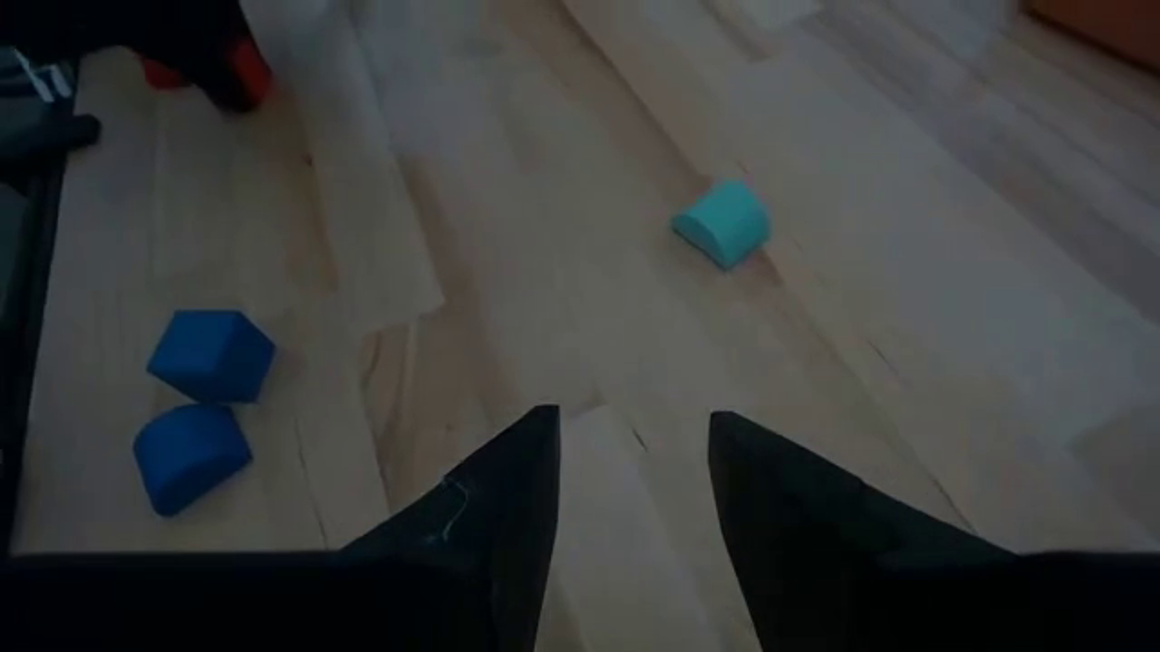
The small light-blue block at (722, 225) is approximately 34 millimetres in width.
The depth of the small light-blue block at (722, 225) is 258 millimetres.
